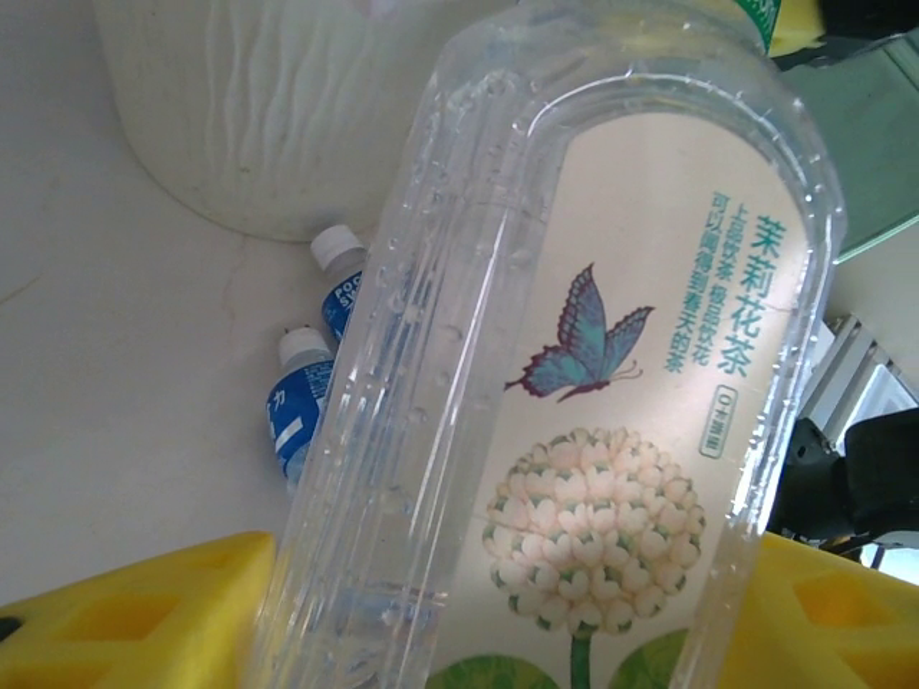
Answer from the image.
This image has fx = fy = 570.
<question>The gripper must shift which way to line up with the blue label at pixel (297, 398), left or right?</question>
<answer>left</answer>
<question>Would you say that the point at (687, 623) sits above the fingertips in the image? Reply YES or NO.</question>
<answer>NO.</answer>
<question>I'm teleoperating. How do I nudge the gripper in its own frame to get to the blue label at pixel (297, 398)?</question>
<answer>Left: 9.0 cm; down: 8.6 cm; forward: 19.1 cm.</answer>
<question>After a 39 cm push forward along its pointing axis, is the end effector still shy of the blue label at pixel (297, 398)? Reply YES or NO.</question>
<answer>NO.</answer>
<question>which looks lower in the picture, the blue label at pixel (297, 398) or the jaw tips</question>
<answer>The jaw tips.</answer>
